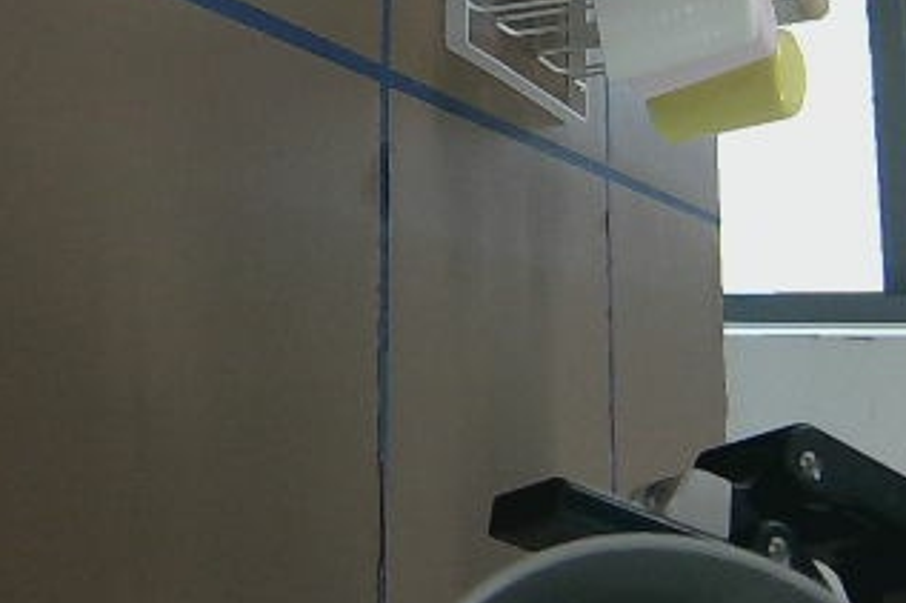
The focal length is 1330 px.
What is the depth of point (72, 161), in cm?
46.8
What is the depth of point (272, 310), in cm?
58.1
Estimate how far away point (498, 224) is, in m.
0.82
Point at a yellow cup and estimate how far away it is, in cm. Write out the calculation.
Pixel: (764, 90)
Edge pixels: (666, 135), (804, 65)
Apparent size = √((804 - 666)² + (135 - 65)²) = 155 px
Actual size ≈ 9.5 cm
Distance = focal length · actual size / apparent size = 1330 · 9.5 / 155 = 81.5 cm
